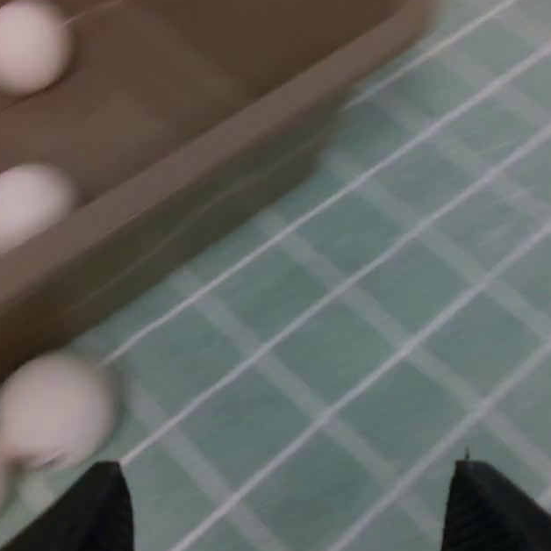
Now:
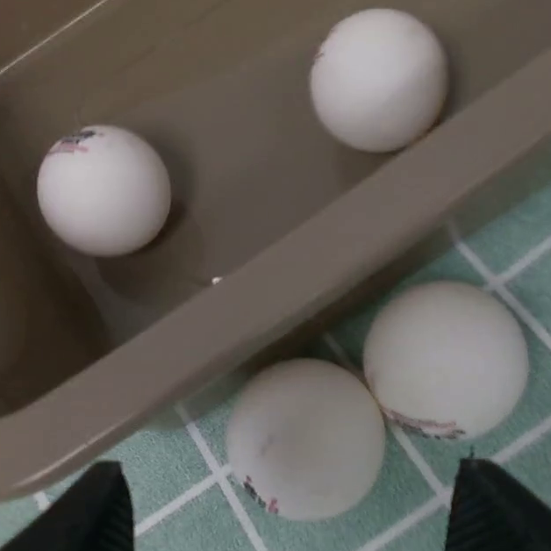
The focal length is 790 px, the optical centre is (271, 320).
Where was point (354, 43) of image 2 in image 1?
[9, 186]
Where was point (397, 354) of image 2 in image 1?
[19, 398]
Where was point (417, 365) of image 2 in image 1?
[33, 403]
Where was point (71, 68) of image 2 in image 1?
out of view
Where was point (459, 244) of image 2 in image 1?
[85, 330]
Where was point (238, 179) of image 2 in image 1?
out of view
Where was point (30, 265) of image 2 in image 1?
out of view
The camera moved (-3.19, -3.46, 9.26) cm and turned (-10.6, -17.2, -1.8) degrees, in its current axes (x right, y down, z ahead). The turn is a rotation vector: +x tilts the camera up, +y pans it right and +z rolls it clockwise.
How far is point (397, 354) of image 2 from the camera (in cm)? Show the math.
Same point in image 1: (19, 398)
Lens distortion: small
Without the rotation = (19, 398) rotated by (10.6, 17.2, 1.8) degrees = (265, 246)
Shift in x = 265 - 397 = -132 px
Pixels from centre = 265 - 271 = -6 px
Depth = (focal length · move right - pixels from centre · move ahead) / shift = (790 · (-3.19) - (-6) · 9.26) / (-132) = (-2520.1 - (-55.56)) / (-132) = -2464.54 / (-132) = 18.7 cm
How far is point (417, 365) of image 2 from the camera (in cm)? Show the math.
Same point in image 1: (33, 403)
Lens distortion: small
Without the rotation = (33, 403) rotated by (10.6, 17.2, 1.8) degrees = (278, 251)
Shift in x = 278 - 417 = -139 px
Pixels from centre = 278 - 271 = 7 px
Depth = (focal length · move right - pixels from centre · move ahead) / shift = (790 · (-3.19) - 7 · 9.26) / (-139) = (-2520.1 - 64.82) / (-139) = -2584.92 / (-139) = 18.6 cm
